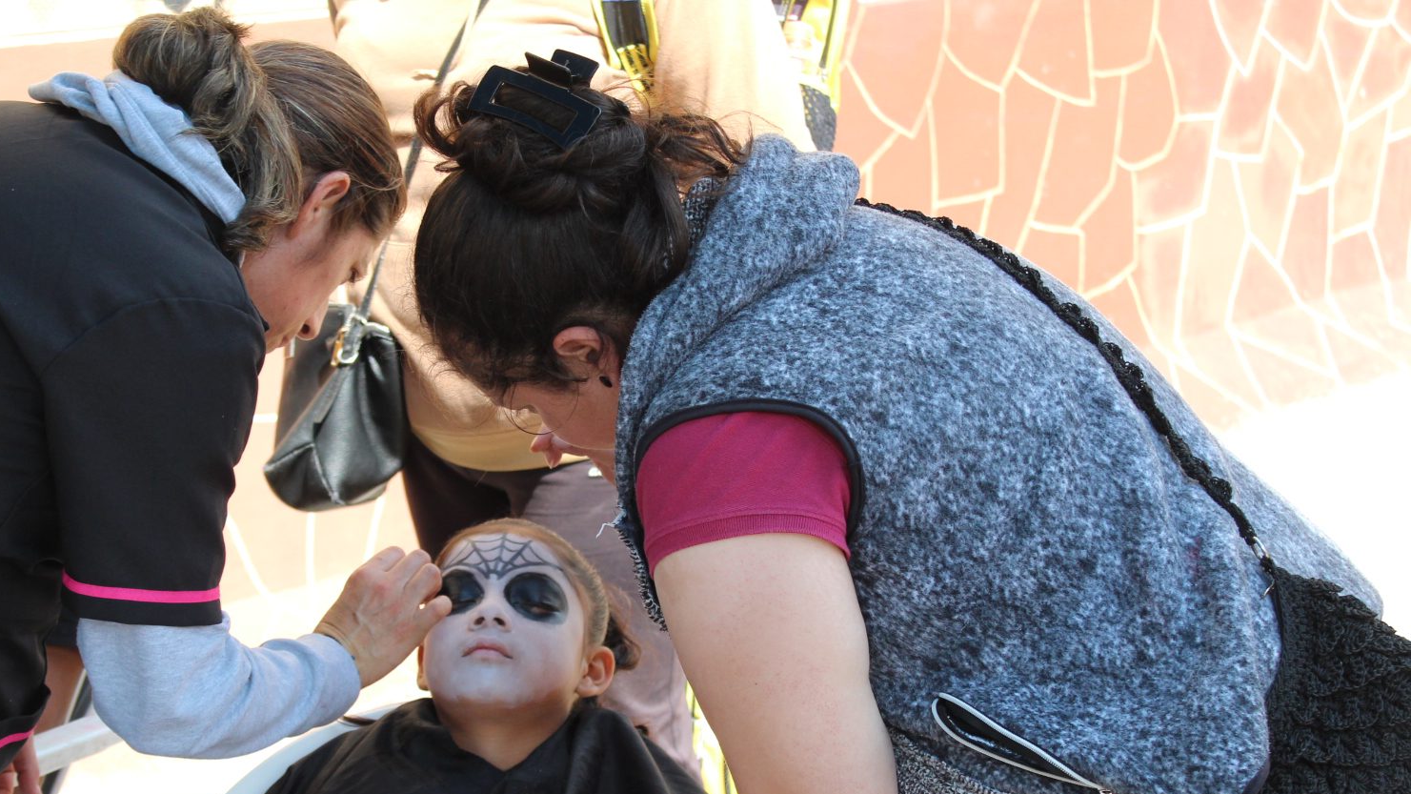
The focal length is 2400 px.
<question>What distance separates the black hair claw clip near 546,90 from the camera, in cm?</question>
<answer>151.5</answer>
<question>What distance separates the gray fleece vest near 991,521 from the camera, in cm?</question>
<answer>141.1</answer>
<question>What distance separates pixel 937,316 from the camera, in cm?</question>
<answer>142.7</answer>
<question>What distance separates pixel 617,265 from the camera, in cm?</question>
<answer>149.5</answer>
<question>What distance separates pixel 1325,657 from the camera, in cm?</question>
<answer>146.8</answer>
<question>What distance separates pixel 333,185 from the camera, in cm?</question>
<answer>161.8</answer>
